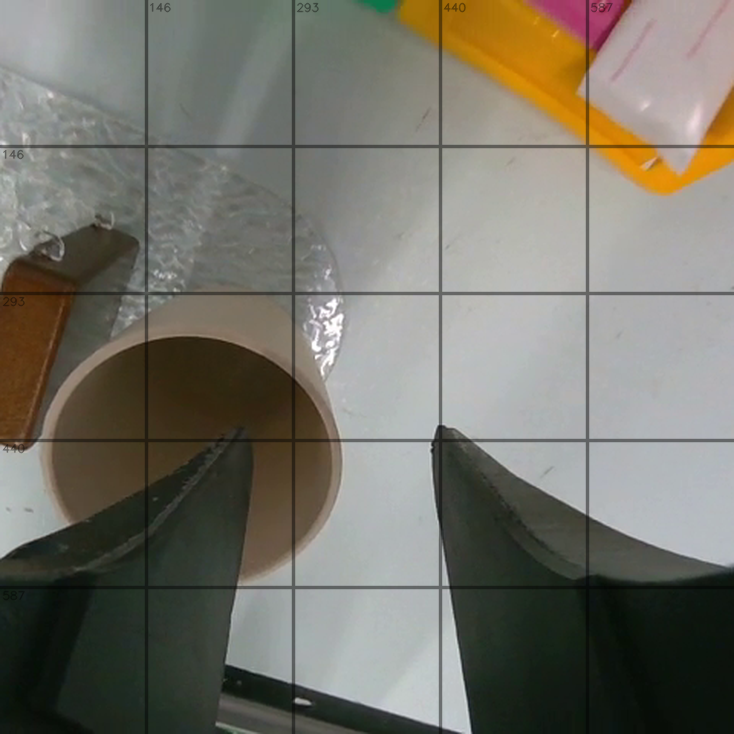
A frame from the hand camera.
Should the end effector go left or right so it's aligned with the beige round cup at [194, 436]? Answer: Left.
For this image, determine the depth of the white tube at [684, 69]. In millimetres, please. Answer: ~183 mm.
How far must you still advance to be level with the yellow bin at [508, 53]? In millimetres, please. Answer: ~118 mm.
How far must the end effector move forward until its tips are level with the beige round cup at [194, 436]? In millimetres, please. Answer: ~43 mm.
